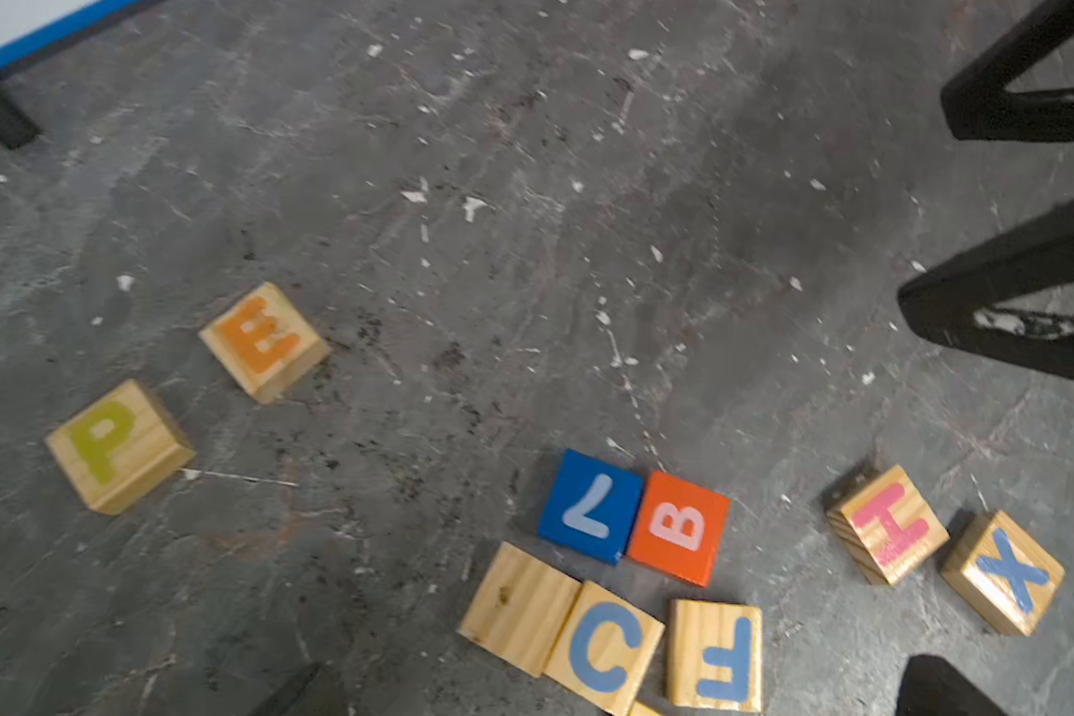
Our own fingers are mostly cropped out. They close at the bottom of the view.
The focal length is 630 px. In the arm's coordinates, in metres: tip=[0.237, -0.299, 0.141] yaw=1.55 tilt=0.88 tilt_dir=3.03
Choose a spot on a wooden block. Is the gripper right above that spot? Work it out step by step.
Wooden block: at (122, 447)
Spot straight below the gripper: (586, 670)
Error right in the image ≈ -0.153 m
Error up in the image ≈ 0.063 m
Image right, in the arm's axes = (cos(yaw), sin(yaw)) = (cos(1.55), sin(1.55)) = (0.021, 1.000)
Image up, in the arm's axes = (-sin(yaw), cos(yaw)) = (-1.000, 0.021)
Move = error right × image right + error up × image up = -0.153 × (0.021, 1.000) + 0.063 × (-1.000, 0.021) = (-0.066, -0.152) m
Target = tip + move = (0.237, -0.299) + (-0.066, -0.152) = (0.171, -0.451) m
Length of the move = √((-0.066)² + (-0.152)²) = 0.166 m
Lined up (within 0.02 m)? 0.166 ≥ 0.02, so no
